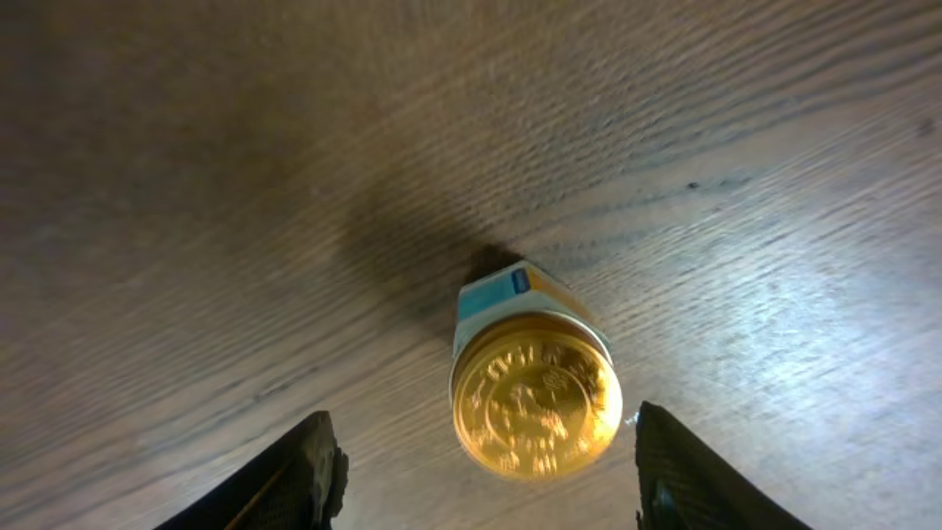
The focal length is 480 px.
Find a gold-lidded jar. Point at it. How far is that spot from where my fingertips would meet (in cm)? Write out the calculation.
Where the fingertips would meet: at (465, 438), depth ≈ 9.5 cm
Gold-lidded jar: at (535, 389), depth ≈ 10.5 cm
Ahead = object depth - fingertip depth = 10.5 - 9.5 = 1.0 cm
Right of the fingertips ≈ 1.5 cm
Down from the fingertips ≈ -0.7 cm
Distance = √(ahead² + right² + down²) = √(1.0² + 1.5² + (-0.7)²) = 1.9 cm
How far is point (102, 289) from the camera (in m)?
0.157
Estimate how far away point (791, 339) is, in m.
0.158
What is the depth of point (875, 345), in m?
0.158
